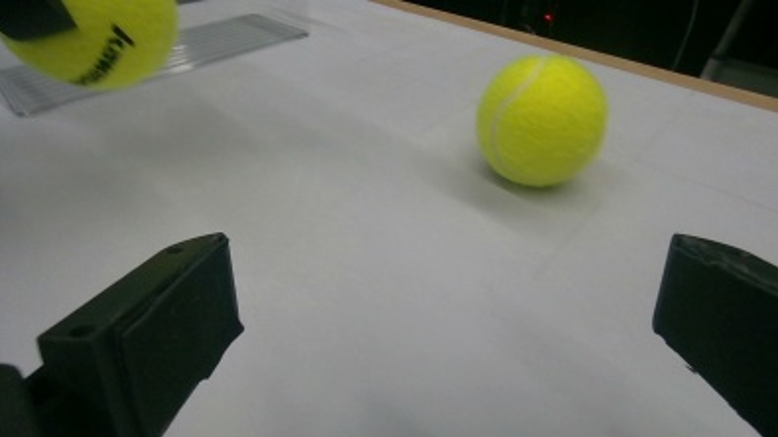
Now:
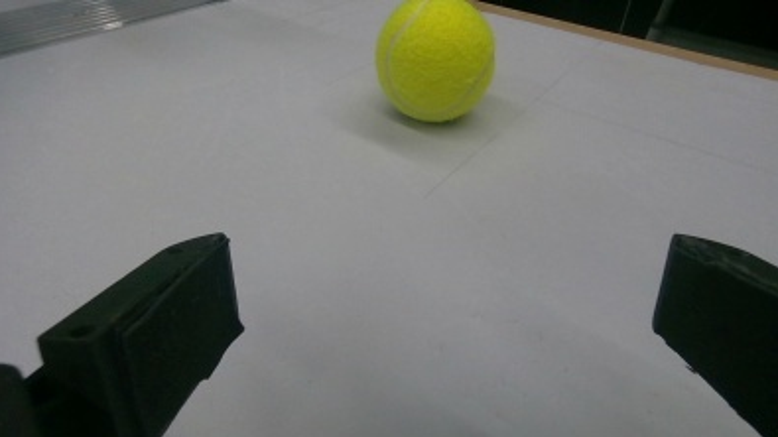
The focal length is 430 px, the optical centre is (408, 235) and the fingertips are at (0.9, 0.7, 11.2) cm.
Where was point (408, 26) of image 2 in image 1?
[521, 91]
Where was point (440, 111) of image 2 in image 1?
[545, 177]
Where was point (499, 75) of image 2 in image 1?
[607, 141]
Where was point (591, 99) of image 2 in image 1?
[696, 162]
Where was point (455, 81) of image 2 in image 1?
[568, 150]
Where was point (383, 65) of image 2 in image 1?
[487, 128]
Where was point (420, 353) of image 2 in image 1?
out of view
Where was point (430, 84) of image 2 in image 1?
[541, 152]
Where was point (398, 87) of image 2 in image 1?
[504, 152]
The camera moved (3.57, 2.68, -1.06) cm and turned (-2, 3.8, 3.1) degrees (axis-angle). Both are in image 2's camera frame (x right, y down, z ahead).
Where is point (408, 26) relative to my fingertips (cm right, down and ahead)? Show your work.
Same point in image 1: (521, 91)
Lens distortion: small
Corrected for the turn = (521, 91) rotated by (2, -3.8, -3.1) degrees = (484, 71)
Parallax in x = 484 - 408 = 76 px
Pixels from centre = 484 - 408 = 76 px
Depth = (focal length · move right - pixels from centre · move ahead) / parallax = (430 · 3.57 - 76 · (-1.06)) / 76 = (1535.1 - (-80.56)) / 76 = 1615.66 / 76 = 21.3 cm
Right of the camera = (x - centre x) · depth / focal length = (408 - 408) · 21.3 / 430 = 0.0 cm
Down from the camera = (y - centre y) · depth / focal length = (26 - 235) · 21.3 / 430 = -10.4 cm
From the fingertips = (right, down, depth) - fingertips = (0.0, -10.4, 21.3) - (0.9, 0.7, 11.2) = (-0.9, -11.1, 10.1) cm
Between the fingers? no
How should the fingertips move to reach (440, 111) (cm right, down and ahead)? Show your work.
Same point in image 1: (545, 177)
Lens distortion: small
Corrected for the turn = (545, 177) rotated by (2, -3.8, -3.1) degrees = (511, 156)
Parallax in x = 511 - 440 = 71 px
Pixels from centre = 511 - 408 = 103 px
Depth = (focal length · move right - pixels from centre · move ahead) / parallax = (430 · 3.57 - 103 · (-1.06)) / 71 = (1535.1 - (-109.18)) / 71 = 1644.28 / 71 = 23.2 cm
Right of the camera = (x - centre x) · depth / focal length = (440 - 408) · 23.2 / 430 = 1.7 cm
Down from the camera = (y - centre y) · depth / focal length = (111 - 235) · 23.2 / 430 = -6.7 cm
From the fingertips = (right, down, depth) - fingertips = (1.7, -6.7, 23.2) - (0.9, 0.7, 11.2) = (0.8, -7.4, 12.0) cm
Between the fingers? no
